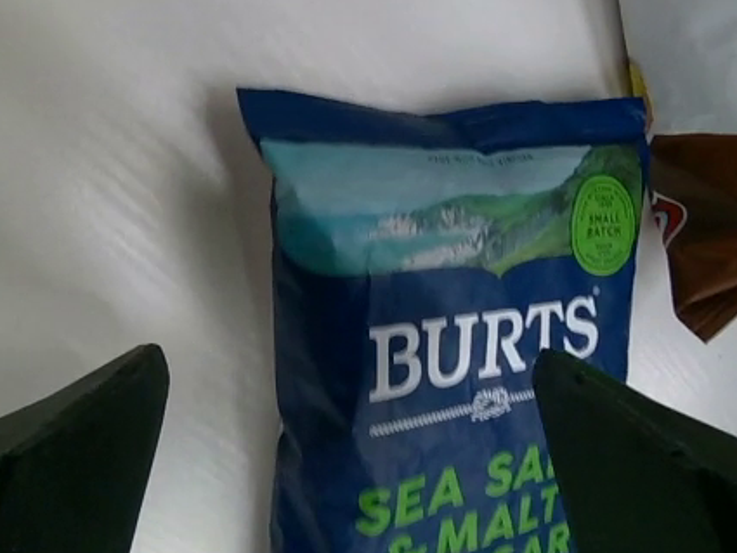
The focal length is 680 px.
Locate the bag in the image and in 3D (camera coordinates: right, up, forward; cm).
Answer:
[448,416], at (2.1, -3.7, 17.9)

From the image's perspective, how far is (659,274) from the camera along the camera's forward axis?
253mm

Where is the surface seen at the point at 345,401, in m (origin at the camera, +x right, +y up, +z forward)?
(-0.006, -0.030, 0.166)

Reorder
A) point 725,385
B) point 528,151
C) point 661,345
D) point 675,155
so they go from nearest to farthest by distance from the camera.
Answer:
1. point 528,151
2. point 675,155
3. point 661,345
4. point 725,385

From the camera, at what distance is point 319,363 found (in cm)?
16.6

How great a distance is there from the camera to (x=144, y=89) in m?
0.165

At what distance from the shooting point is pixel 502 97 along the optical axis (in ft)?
0.688

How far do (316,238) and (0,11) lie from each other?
8.7 centimetres

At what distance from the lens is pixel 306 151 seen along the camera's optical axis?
0.515 ft

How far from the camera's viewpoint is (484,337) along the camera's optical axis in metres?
0.180

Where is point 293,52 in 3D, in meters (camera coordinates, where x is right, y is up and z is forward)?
(-0.020, 0.060, 0.179)

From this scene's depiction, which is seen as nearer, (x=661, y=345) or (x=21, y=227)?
(x=21, y=227)

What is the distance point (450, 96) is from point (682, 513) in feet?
0.484

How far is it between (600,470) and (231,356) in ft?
0.362

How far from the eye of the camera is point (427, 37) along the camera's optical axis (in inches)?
7.69

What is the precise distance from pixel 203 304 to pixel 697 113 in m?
0.160

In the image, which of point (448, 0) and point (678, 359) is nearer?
point (448, 0)

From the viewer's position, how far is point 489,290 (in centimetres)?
17.8
